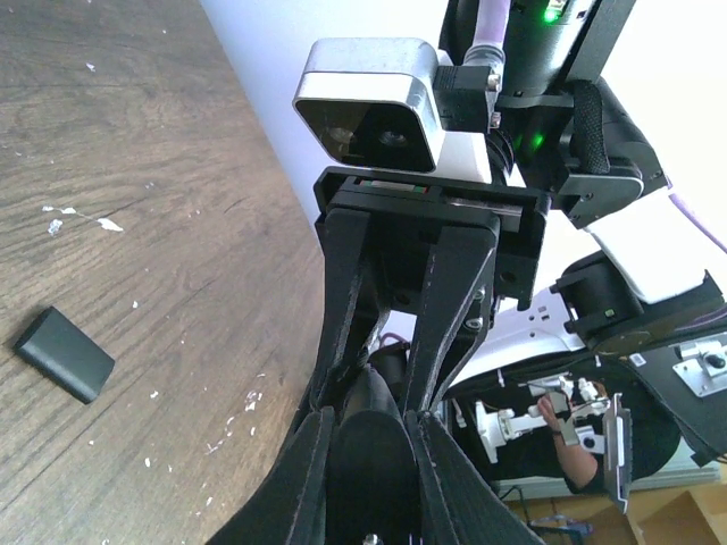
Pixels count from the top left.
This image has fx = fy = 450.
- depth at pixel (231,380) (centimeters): 46
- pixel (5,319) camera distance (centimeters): 28
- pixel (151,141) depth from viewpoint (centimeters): 46
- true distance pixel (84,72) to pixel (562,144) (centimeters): 42
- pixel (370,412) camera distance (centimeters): 8
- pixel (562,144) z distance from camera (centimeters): 23
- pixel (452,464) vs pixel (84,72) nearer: pixel (452,464)
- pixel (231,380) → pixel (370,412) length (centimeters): 41
